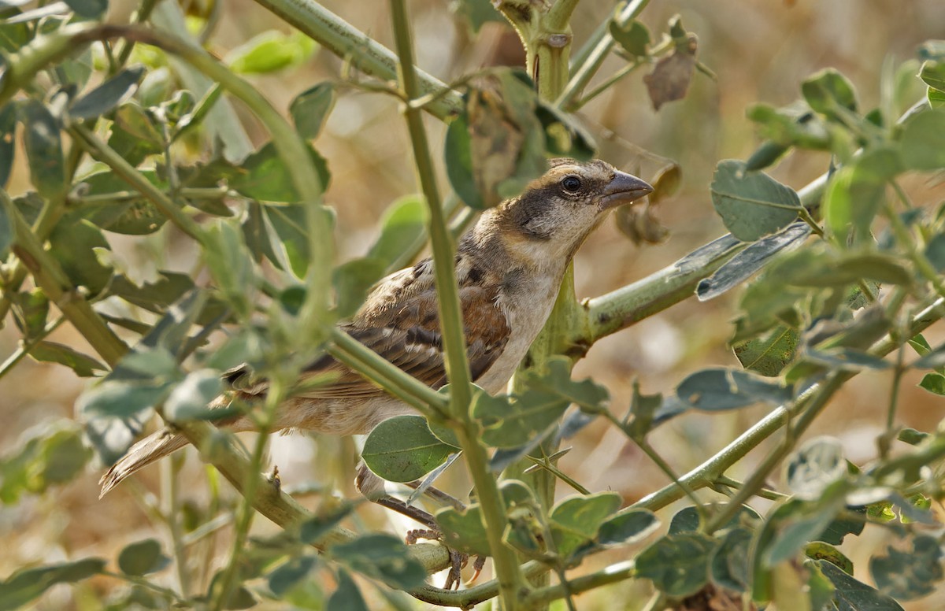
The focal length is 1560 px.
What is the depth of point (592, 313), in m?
0.293
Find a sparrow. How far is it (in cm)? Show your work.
Pixel: (409, 313)
Edges: (103, 495), (643, 181)
Span in the image = √((643 − 103)² + (495 − 181)²) = 625 px
True span ≈ 15.0 cm
Distance = focal length × true span ÷ span in the image = 1560 × 15.0 ÷ 625 = 37.4 cm
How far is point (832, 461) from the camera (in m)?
0.197
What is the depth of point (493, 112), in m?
0.198
